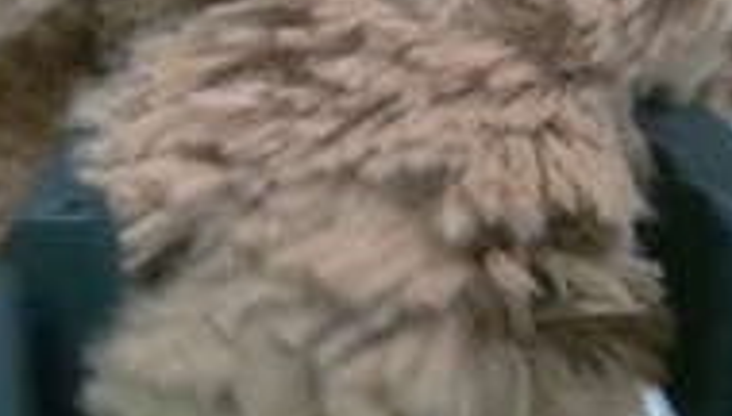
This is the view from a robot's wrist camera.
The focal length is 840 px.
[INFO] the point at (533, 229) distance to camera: 7.8 centimetres
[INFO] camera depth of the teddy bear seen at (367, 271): 7.5 centimetres
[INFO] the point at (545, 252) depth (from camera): 8.0 centimetres
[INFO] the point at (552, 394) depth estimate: 8.1 centimetres
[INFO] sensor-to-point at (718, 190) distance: 7.7 centimetres
